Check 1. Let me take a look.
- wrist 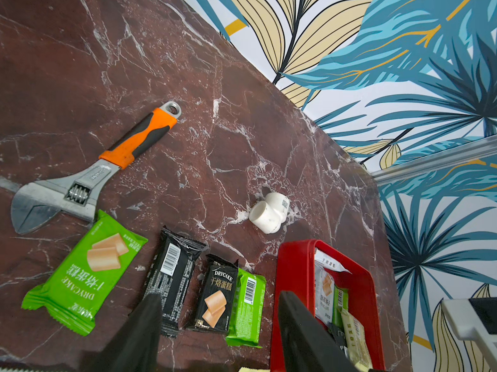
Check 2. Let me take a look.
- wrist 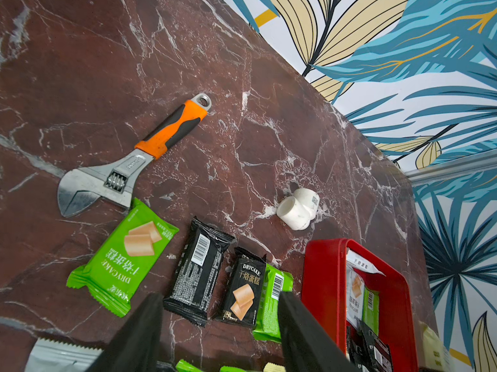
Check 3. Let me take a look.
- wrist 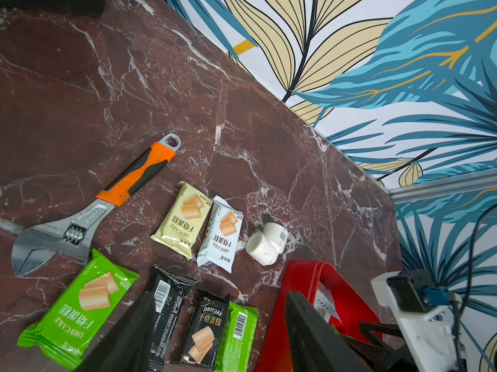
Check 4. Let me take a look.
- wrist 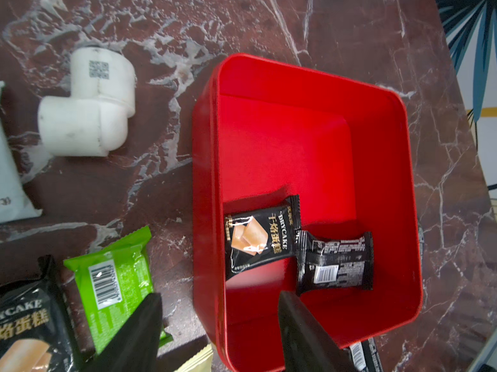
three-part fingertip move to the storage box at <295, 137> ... 3.0 inches to the right; 1.0 inches up; 5.9 inches forward
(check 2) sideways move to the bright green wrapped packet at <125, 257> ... 3.1 inches to the left
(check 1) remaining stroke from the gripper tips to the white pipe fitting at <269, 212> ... 7.3 inches
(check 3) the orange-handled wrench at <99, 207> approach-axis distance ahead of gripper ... 4.8 inches
